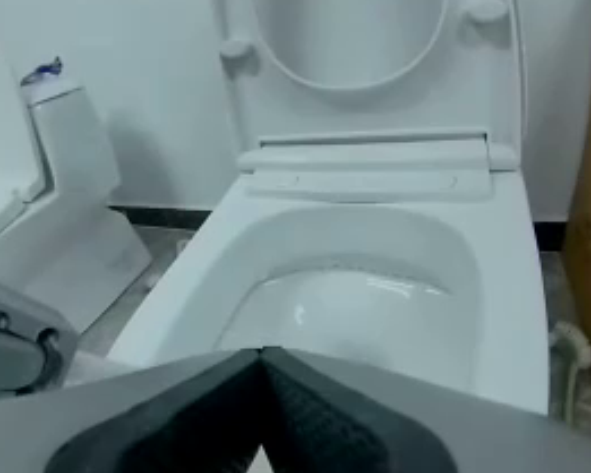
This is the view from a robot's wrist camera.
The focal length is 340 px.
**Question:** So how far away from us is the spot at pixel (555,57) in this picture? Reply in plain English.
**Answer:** Estimated at 53.7cm.

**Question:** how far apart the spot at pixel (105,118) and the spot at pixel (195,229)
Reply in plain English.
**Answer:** Estimated: 51.5cm.

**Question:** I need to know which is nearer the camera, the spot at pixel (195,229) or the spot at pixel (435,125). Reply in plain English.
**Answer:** The spot at pixel (435,125) is closer to the camera.

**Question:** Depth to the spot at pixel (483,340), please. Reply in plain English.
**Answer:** That's 23.5cm.

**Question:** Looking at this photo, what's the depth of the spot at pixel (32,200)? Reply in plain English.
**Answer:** About 72.0cm.

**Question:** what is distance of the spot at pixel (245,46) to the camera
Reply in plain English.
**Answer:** I'd say 39.6cm.

